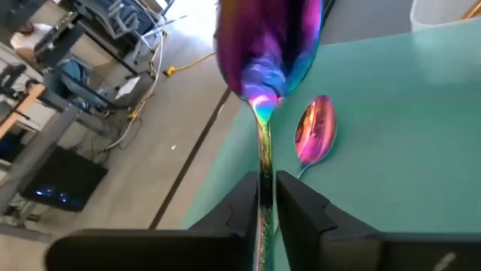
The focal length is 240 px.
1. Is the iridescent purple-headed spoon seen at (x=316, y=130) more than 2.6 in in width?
no
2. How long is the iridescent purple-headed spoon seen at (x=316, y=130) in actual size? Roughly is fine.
about 7 cm
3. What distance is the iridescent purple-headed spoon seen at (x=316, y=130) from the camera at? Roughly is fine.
about 22 cm
